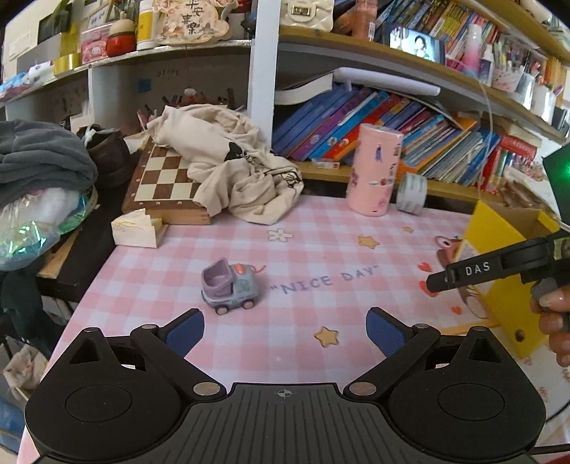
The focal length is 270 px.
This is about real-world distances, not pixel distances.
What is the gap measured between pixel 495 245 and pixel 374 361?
0.245m

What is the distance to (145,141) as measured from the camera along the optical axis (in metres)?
0.472

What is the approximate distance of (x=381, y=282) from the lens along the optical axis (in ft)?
1.118

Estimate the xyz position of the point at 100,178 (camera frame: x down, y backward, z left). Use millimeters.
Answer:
(-120, -374, 326)

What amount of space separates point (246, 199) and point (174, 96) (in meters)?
0.462

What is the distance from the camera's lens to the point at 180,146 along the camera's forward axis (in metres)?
0.357

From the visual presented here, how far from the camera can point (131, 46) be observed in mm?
380

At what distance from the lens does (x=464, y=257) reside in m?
0.359

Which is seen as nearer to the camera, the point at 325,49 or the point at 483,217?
the point at 483,217

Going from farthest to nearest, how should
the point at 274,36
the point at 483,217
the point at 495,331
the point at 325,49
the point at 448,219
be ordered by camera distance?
the point at 448,219 > the point at 325,49 > the point at 274,36 > the point at 483,217 > the point at 495,331

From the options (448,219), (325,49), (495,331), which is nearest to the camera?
(495,331)

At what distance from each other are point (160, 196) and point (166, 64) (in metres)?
0.538

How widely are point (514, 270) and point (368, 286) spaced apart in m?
0.215

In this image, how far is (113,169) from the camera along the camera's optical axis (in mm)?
381

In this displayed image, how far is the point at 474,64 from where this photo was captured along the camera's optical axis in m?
0.398

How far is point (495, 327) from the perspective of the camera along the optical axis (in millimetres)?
275

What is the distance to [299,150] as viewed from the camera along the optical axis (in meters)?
0.574

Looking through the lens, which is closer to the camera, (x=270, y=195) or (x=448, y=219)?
(x=270, y=195)

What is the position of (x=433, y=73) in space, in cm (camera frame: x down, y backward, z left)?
(-38.7, -43.5, -32.9)

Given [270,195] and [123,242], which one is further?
[270,195]

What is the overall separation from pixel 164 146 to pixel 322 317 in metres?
0.394

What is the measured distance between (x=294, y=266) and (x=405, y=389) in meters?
0.299

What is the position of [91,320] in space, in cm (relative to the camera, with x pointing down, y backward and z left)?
(8.6, -24.0, 22.6)
